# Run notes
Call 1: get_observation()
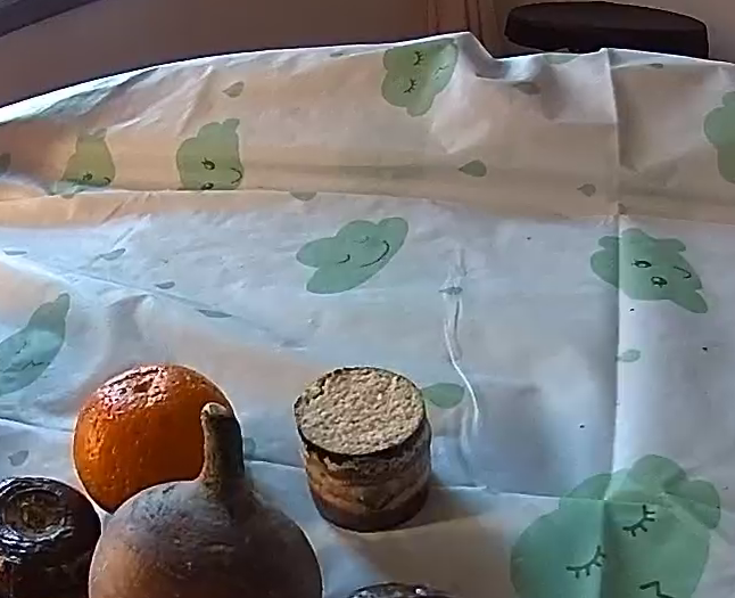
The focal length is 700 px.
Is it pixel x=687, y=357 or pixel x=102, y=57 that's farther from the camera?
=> Pixel x=102, y=57.
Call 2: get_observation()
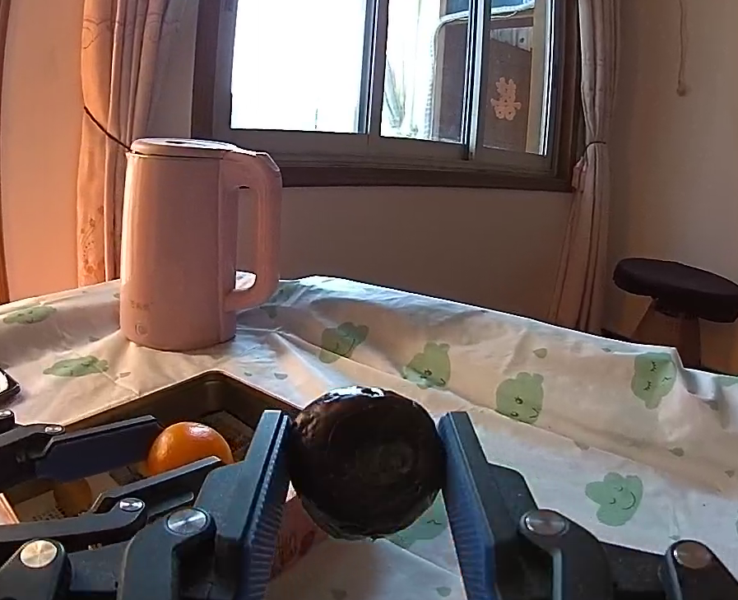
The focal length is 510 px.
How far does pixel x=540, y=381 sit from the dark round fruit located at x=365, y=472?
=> 354 millimeters.
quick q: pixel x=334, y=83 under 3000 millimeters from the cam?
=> Yes.
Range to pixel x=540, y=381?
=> 425 millimeters.
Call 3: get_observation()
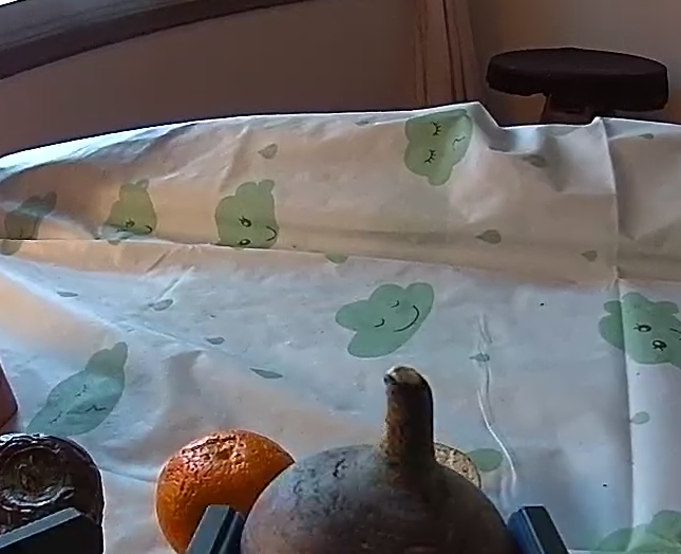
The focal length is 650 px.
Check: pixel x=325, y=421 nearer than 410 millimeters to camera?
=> Yes.
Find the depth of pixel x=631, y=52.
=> 2128 millimeters.
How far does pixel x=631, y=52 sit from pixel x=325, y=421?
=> 2350 millimeters.
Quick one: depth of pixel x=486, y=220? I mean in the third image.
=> 347 millimeters.
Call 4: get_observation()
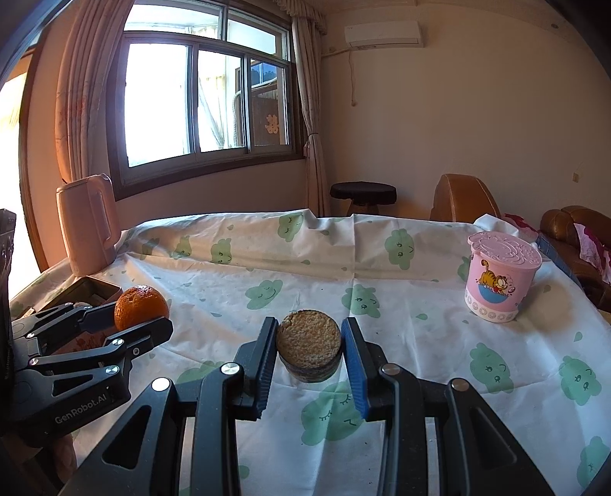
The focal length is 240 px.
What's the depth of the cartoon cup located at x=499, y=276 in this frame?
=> 187 millimeters.
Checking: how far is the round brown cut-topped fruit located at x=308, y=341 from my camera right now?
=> 106 millimeters.
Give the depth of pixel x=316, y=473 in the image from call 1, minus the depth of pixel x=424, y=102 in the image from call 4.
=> -1573 millimeters.
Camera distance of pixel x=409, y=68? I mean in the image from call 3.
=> 2307 millimeters.
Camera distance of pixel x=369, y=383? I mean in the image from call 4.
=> 68 millimeters.
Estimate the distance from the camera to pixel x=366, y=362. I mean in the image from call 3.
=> 277 millimeters.
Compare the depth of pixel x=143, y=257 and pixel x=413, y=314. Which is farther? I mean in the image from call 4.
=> Pixel x=143, y=257.
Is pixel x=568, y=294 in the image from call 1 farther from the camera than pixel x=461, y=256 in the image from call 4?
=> No.
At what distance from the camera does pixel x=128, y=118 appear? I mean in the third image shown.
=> 1450 millimeters.
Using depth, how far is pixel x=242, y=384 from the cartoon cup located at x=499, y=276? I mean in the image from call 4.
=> 257 millimeters.
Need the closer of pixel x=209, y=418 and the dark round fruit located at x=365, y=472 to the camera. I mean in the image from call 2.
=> The dark round fruit located at x=365, y=472.
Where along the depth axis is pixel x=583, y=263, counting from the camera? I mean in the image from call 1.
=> 273 millimeters.
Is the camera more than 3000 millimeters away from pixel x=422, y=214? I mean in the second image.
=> No.
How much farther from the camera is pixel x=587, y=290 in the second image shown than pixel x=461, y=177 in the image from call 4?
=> 1155 millimeters.
